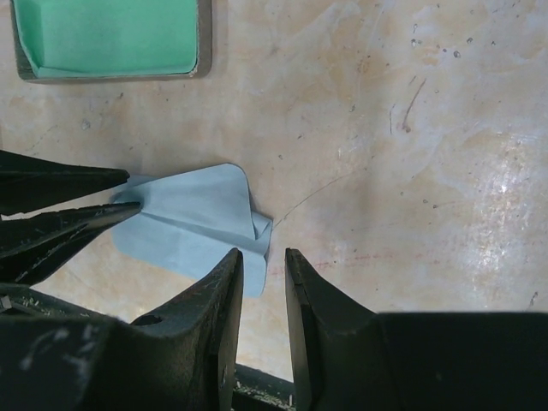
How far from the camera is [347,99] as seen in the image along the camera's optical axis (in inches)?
7.27

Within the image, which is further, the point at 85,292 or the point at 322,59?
the point at 85,292

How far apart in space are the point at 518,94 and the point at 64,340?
194 mm

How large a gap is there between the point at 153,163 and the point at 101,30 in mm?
99

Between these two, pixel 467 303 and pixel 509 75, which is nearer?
pixel 509 75

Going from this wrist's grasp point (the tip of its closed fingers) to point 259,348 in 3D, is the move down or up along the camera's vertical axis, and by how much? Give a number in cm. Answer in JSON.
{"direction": "down", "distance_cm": 8.1}

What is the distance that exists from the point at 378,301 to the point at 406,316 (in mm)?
179

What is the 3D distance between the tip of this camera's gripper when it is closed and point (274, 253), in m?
0.072

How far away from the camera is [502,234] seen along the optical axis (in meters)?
0.169

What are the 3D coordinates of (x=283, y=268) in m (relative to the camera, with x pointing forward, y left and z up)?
(0.220, -0.006, -0.039)

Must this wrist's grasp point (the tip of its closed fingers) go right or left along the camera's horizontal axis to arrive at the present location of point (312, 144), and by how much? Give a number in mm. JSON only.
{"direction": "right", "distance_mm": 26}

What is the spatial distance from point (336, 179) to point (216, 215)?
0.085 m

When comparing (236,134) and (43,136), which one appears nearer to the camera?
(236,134)

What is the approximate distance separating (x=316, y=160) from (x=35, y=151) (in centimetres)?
24.9

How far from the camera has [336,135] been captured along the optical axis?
7.50 inches

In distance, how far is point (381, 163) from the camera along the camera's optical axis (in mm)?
185

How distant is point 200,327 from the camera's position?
0.215ft

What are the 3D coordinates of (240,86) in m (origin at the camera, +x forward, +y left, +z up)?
(0.206, 0.021, 0.075)

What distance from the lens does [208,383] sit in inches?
2.71

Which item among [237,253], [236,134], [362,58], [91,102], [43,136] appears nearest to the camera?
[237,253]

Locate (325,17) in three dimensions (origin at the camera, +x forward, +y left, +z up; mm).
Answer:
(180, -28, 103)

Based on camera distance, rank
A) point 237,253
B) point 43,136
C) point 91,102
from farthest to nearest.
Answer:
point 43,136 → point 91,102 → point 237,253

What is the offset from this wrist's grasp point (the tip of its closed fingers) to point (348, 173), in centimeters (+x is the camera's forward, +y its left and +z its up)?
(4.3, -4.7, 4.0)

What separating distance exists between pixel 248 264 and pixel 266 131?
8.9cm

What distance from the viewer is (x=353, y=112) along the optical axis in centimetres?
18.5

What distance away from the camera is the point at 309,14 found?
7.20 inches

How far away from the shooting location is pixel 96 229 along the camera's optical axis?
0.211 m
